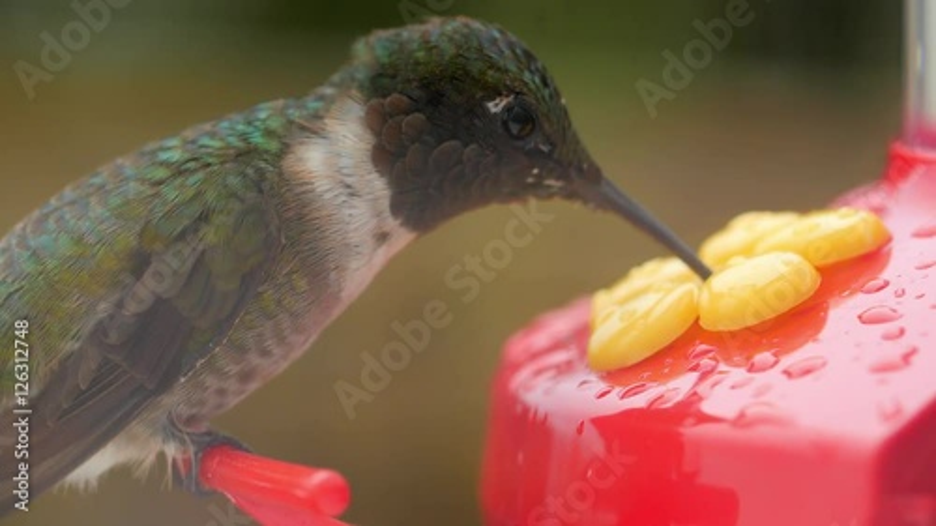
- How long is the yellow plastic petal at [830, 236] please? Tell me briefly.
- It comes to about 1.4 centimetres.
